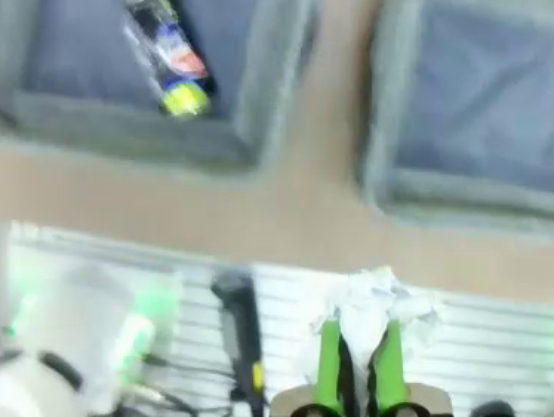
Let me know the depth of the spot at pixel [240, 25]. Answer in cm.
Around 44 centimetres.

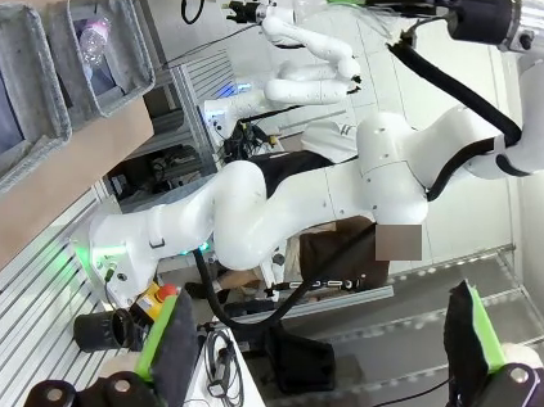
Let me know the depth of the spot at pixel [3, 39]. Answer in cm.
Around 58 centimetres.

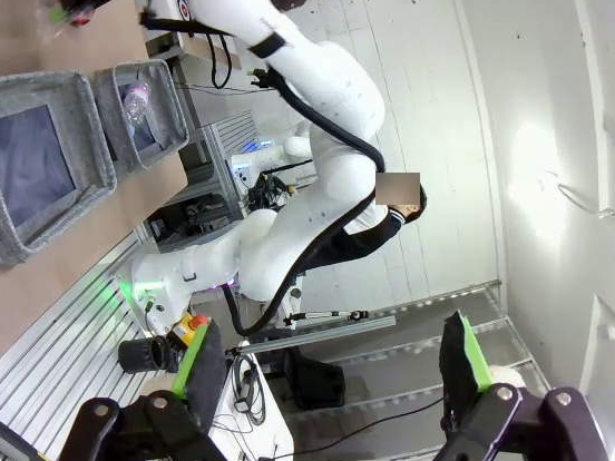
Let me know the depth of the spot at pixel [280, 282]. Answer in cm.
Around 88 centimetres.

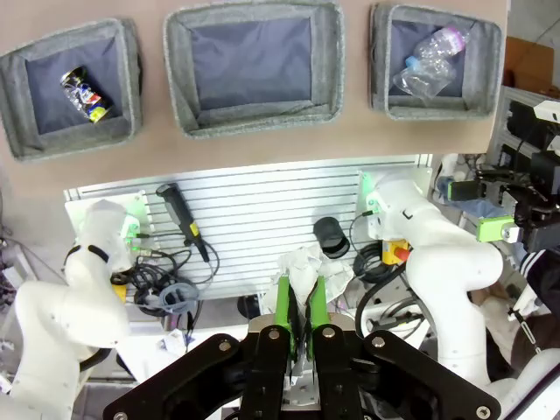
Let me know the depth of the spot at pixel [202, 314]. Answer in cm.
Around 103 centimetres.

